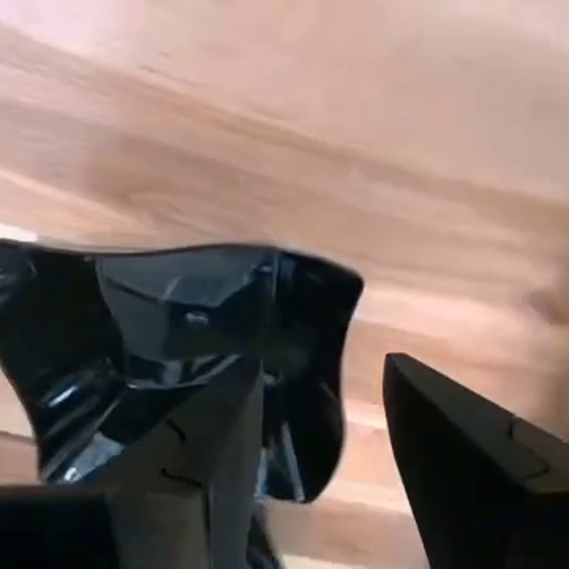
With 2.4 centimeters more along my pointing direction, would I still be short of the wavy-edged mini plate at (163,356)? Reply YES or NO.

YES

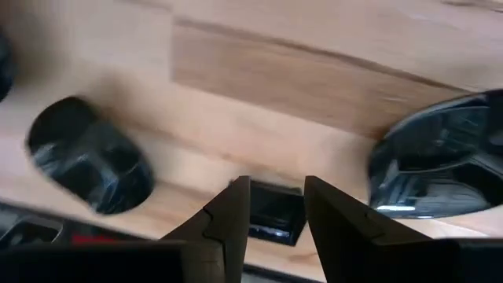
With 10 centimeters more along my pointing direction, would I still be short of the rounded dish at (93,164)? Reply YES or NO.

NO

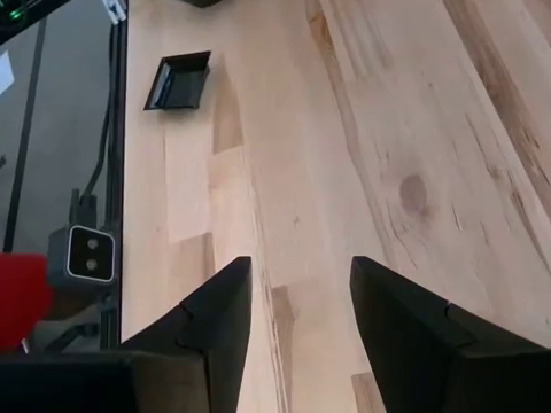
With 20 centimeters more along my pointing direction, would I still be short of the square plate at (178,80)? Reply YES or NO.

YES

